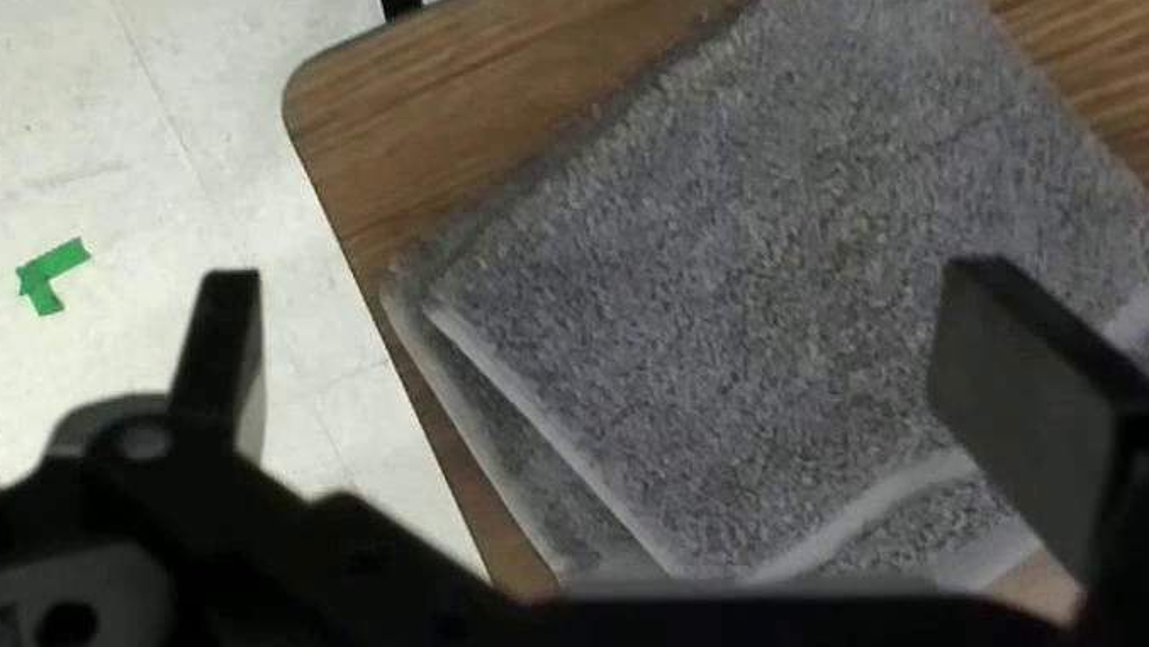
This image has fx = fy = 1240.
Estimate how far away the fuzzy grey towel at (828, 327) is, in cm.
35.1
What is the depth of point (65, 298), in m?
1.192
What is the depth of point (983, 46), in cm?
33.1
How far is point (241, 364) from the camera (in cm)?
12.9
